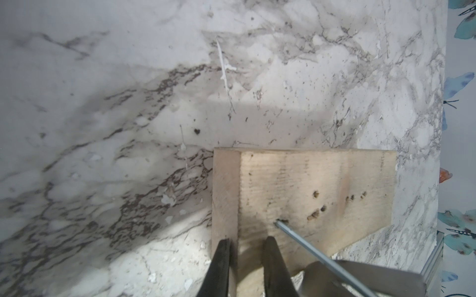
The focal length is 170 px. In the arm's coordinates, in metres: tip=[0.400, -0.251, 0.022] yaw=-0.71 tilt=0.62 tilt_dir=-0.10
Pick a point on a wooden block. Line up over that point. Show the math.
Wooden block: at (309, 185)
Where the gripper would land: (228, 231)
Offset right in the picture ~ 0.038 m
Offset up in the picture ~ 0.031 m
Picture right, in the arm's axes = (cos(yaw), sin(yaw)) = (cos(-0.71), sin(-0.71)) = (0.758, -0.652)
Picture up, in the arm's axes = (-sin(yaw), cos(yaw)) = (0.652, 0.758)
Move = offset right * picture right + offset up * picture up = 0.038 * (0.758, -0.652) + 0.031 * (0.652, 0.758) = (0.049, -0.001) m
Target = tip + move = (0.400, -0.251) + (0.049, -0.001) = (0.449, -0.252) m
Length of the move = sqrt(0.049**2 + (-0.001)**2) = 0.049 m
Lined up before the move (within 0.02 m)? 0.049 >= 0.02, so no
